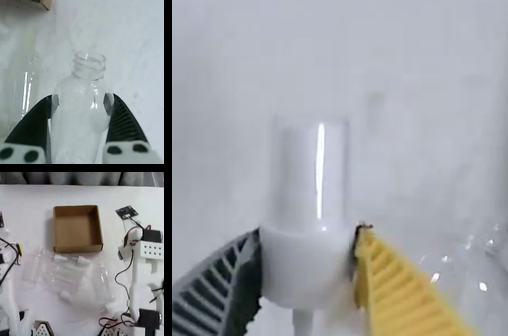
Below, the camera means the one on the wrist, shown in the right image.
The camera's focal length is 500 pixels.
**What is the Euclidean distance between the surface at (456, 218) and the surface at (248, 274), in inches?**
5 in.

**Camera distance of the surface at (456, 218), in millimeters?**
215 mm.

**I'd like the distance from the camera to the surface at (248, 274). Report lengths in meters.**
0.12 m.

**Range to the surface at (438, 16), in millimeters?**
227 mm.

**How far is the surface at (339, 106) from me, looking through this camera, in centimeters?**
22 cm.

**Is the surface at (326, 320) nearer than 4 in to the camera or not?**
Nope.

